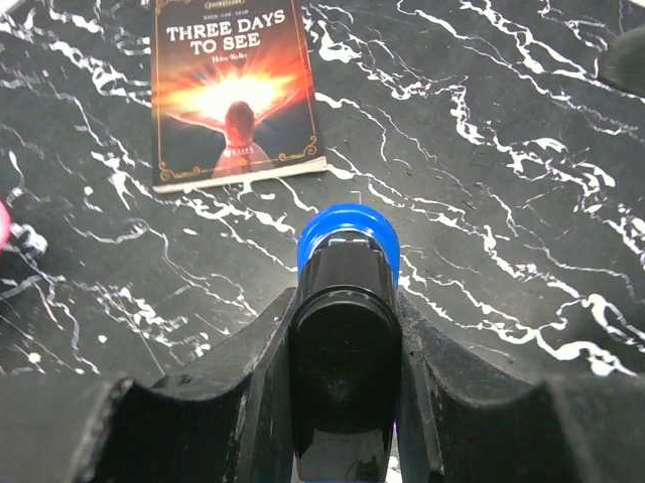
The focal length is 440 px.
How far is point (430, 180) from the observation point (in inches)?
14.71

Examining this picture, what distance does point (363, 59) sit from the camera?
0.417 metres

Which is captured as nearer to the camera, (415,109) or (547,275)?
(547,275)

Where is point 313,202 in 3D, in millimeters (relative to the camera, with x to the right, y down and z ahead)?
(-6, -33, 369)

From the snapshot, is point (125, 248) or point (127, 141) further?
point (127, 141)

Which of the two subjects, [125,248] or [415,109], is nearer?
[125,248]

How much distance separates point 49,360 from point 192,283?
0.114 m

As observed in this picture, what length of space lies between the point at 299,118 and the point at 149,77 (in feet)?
0.501

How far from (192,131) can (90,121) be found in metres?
0.097

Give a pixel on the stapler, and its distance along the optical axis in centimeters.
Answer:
(348, 226), 14.8 centimeters

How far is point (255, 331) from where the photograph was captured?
0.344ft

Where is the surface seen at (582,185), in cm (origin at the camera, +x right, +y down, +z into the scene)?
(23.1, -5.0, 37.0)

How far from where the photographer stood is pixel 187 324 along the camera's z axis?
33.7 cm

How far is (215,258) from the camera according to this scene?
0.354 meters

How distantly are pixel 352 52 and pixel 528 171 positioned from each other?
200 millimetres

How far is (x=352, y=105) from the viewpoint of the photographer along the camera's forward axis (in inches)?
15.75

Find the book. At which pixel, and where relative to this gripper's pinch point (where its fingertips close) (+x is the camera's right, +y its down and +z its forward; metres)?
[233,91], offset (-0.086, -0.153, 0.244)

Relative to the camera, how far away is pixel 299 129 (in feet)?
1.217

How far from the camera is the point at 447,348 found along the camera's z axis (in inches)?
3.61
